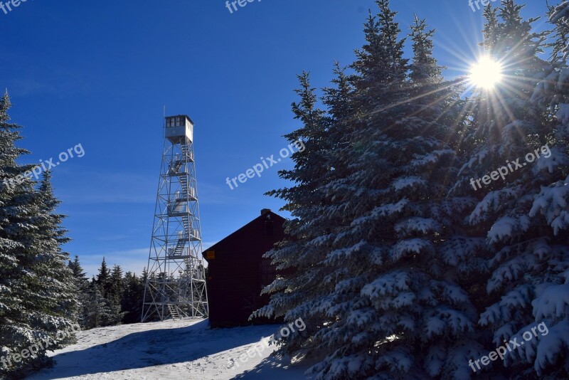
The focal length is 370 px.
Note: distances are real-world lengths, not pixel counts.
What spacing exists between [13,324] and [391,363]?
11940mm

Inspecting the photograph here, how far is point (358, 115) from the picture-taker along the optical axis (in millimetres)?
11648

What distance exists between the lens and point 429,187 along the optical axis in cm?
944

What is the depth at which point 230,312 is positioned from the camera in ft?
77.2

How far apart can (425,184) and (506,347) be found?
3.79 m

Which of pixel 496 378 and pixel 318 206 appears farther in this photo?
pixel 318 206

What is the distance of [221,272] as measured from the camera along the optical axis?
24125mm

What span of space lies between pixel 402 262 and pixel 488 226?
7.11 ft

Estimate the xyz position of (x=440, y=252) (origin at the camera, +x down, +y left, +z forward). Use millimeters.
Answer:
(1467, -3638, 8688)

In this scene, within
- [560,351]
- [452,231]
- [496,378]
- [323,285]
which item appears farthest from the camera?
[323,285]

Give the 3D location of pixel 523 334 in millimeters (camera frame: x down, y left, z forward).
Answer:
(2383, -3959, 6168)

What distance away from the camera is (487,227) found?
8789mm

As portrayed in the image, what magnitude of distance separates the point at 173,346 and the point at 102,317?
34.8 metres

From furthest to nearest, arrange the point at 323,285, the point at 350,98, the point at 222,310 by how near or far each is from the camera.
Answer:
the point at 222,310 > the point at 350,98 > the point at 323,285

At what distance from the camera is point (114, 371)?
13.1 metres

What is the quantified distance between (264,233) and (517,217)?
18.5m

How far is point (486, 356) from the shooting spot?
7426mm

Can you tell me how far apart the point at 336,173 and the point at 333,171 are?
0.41 ft

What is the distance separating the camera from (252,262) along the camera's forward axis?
2417cm

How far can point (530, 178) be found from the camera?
737 cm

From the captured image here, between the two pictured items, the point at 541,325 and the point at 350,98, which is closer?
the point at 541,325

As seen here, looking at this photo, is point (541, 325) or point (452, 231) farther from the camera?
point (452, 231)

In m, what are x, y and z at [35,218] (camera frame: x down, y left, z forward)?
(1.08, 9.34, 14.02)
